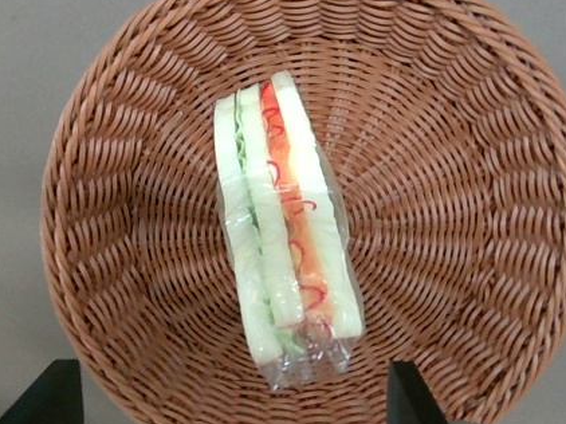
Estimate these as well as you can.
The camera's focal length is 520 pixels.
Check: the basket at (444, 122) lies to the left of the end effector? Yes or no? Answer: no
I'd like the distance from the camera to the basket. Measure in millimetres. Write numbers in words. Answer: three hundred two millimetres
